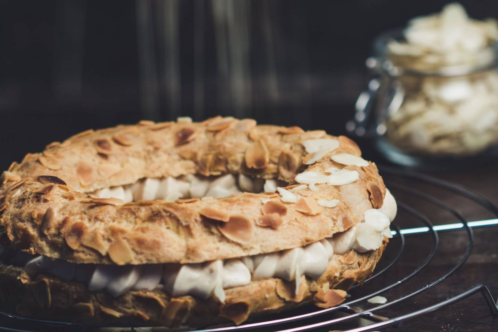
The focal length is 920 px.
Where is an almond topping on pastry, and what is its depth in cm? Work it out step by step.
Position in the image: (237, 229)
Edges: (217, 225), (252, 232)
Size in the image = √((252 - 217)² + (232 - 225)²) = 36 px
Actual size ≈ 1.6 cm
Distance from the camera = focal length · actual size / size in the image = 920 · 1.6 / 36 = 40.9 cm
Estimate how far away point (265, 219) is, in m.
0.426
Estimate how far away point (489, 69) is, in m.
0.635
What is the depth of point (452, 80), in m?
0.635
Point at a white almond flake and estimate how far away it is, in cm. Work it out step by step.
Position in the image: (349, 159)
Edges: (330, 157), (368, 163)
Size in the image = √((368 - 330)² + (163 - 157)²) = 38 px
Actual size ≈ 2.0 cm
Distance from the camera = focal length · actual size / size in the image = 920 · 2.0 / 38 = 48.4 cm
